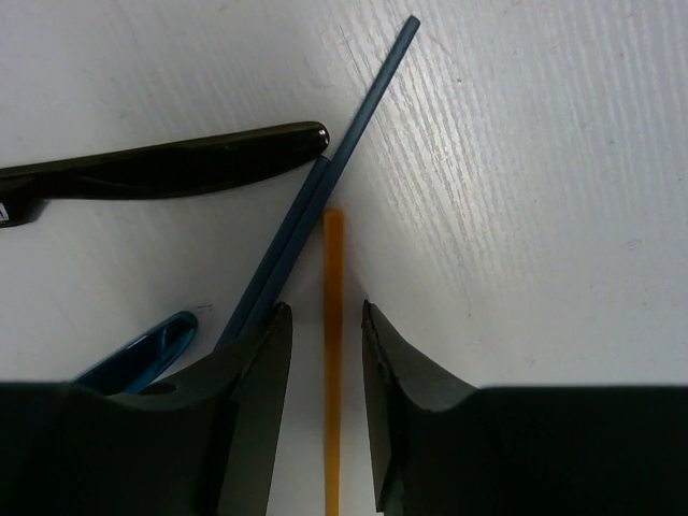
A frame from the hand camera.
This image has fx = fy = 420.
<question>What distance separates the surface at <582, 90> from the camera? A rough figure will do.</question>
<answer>131 mm</answer>
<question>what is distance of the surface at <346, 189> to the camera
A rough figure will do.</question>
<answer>139 mm</answer>
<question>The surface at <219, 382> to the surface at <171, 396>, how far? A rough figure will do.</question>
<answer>12 mm</answer>
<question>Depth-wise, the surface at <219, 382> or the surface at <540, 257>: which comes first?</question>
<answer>The surface at <219, 382></answer>
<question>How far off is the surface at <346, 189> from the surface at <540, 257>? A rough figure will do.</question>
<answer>71 mm</answer>
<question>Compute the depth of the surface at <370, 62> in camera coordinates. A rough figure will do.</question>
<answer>128 mm</answer>
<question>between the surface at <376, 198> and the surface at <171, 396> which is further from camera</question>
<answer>The surface at <376, 198></answer>
